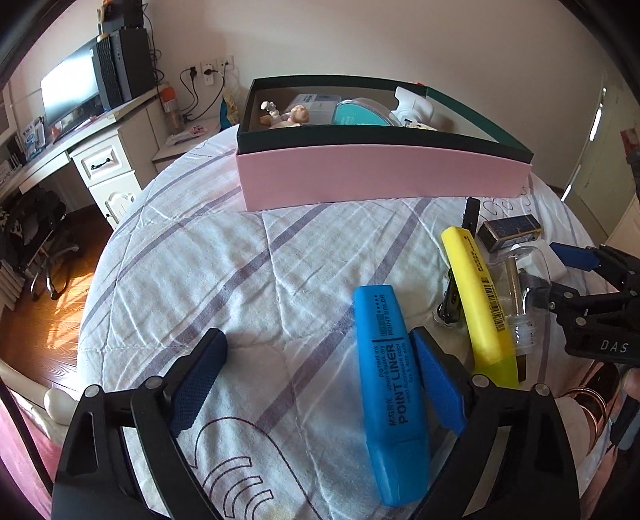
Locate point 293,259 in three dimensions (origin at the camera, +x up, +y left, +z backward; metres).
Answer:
(0.002, 0.012, -0.140)

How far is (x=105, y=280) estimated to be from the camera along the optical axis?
0.12m

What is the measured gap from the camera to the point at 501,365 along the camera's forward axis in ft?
0.26

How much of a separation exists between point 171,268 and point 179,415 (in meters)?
0.10

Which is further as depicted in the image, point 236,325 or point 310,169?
point 310,169

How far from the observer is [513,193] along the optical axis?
0.637 ft

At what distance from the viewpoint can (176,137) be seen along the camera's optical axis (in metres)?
0.92

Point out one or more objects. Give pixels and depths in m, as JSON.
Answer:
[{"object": "quilt", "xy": [200, 260], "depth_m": 0.137}, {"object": "blue marker", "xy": [390, 400], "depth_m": 0.079}, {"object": "box", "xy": [380, 176], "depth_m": 0.165}]

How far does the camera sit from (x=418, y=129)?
0.14 meters

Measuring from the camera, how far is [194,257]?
138 mm

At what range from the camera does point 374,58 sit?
0.94 m

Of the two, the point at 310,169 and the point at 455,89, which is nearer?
the point at 310,169

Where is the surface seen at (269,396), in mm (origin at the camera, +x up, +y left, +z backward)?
(-56, 19, -92)

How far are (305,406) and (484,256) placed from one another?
0.15m

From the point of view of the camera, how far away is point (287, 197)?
167 mm

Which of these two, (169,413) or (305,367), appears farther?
(305,367)

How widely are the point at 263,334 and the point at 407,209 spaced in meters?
0.13

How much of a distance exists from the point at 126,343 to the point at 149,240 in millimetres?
77
